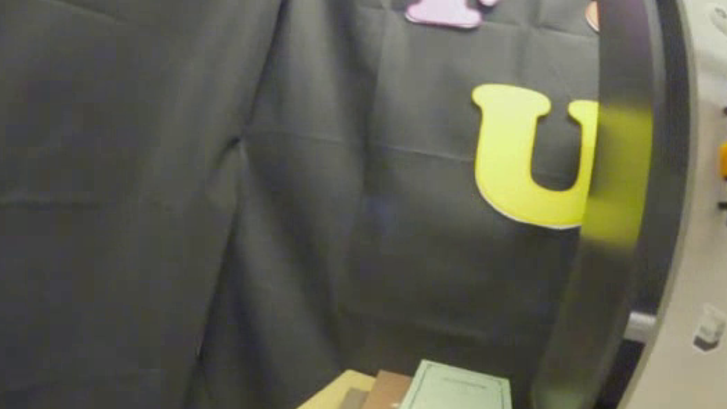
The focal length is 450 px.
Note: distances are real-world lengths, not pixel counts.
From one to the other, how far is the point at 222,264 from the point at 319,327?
280 mm

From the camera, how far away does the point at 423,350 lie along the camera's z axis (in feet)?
2.984

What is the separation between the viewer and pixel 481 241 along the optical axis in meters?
0.890

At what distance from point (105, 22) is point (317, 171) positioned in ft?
1.890

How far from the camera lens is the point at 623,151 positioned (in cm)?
50.9

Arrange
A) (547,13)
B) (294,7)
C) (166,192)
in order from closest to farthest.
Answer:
(166,192) < (547,13) < (294,7)

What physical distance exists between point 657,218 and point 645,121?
0.124 meters

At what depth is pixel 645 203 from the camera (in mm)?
400

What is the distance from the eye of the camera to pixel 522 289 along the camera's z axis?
2.821 ft

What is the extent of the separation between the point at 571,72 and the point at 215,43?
80.8 centimetres

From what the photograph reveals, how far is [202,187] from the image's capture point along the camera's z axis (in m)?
0.913

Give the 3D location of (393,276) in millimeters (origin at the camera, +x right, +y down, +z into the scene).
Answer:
(67, 172, 926)

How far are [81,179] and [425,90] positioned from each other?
742 millimetres

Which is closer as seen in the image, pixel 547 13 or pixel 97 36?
pixel 97 36

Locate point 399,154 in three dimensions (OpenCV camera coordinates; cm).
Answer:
(8.0, -12.3, 95.2)

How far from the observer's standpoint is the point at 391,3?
1.026 metres

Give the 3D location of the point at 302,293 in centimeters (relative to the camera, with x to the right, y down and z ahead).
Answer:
(-13.5, 22.6, 96.7)

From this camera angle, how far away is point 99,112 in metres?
0.672

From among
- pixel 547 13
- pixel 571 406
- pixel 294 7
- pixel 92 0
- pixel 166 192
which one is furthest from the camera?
pixel 294 7

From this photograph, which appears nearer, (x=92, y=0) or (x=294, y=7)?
(x=92, y=0)

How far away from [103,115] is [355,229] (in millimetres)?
577

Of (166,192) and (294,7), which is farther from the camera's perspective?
(294,7)

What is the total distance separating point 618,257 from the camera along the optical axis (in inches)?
17.91
